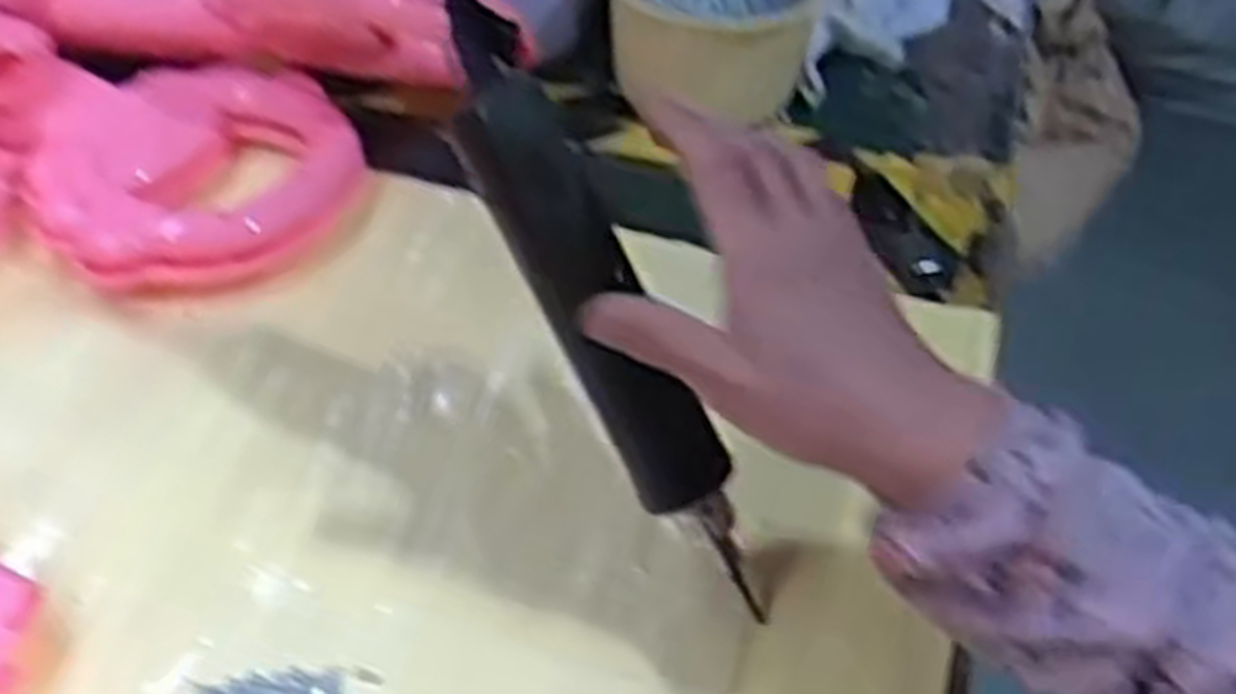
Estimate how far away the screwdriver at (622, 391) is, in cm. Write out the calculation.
Edges: (483, 83), (764, 621)
Real span across the line of sight ≈ 24.4 cm
Span in pixels = √((764 − 483)² + (621 − 83)²) = 607 px
Focal length ≈ 1320 px
Depth = focal length × real span ÷ span in pixels = 1320 × 24.4 ÷ 607 = 53.1 cm
